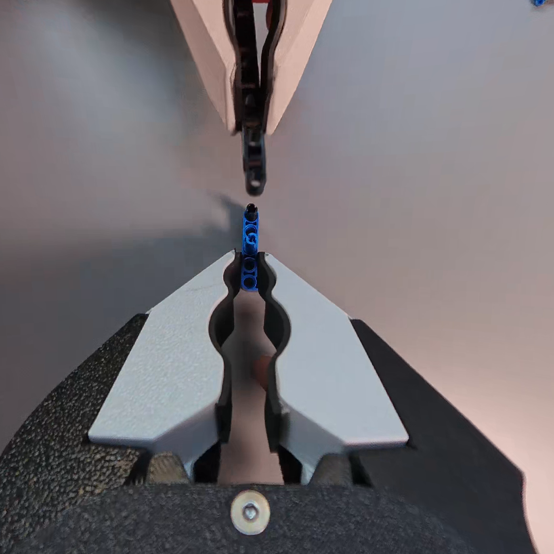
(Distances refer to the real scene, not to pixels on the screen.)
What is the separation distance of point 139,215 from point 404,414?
141 mm

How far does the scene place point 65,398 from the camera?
0.219ft

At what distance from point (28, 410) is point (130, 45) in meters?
0.189

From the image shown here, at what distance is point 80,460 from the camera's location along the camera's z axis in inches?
2.21

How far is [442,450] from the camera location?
6.4 cm

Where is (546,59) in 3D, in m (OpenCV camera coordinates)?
(0.151, -0.123, 0.201)

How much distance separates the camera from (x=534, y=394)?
0.167 metres

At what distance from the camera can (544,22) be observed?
206 millimetres

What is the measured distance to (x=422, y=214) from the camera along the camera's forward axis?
0.576ft

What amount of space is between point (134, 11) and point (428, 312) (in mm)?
221

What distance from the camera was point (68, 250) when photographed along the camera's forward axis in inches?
5.84

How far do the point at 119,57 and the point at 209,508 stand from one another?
206 millimetres

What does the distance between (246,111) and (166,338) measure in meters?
0.090

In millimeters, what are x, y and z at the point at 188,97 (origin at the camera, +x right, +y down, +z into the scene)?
(-47, -94, 170)

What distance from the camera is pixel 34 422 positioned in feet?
0.202

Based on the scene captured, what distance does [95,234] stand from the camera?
151mm

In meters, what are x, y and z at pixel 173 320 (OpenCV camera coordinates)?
(-0.030, 0.013, 0.091)

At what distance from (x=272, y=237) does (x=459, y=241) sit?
0.317 ft
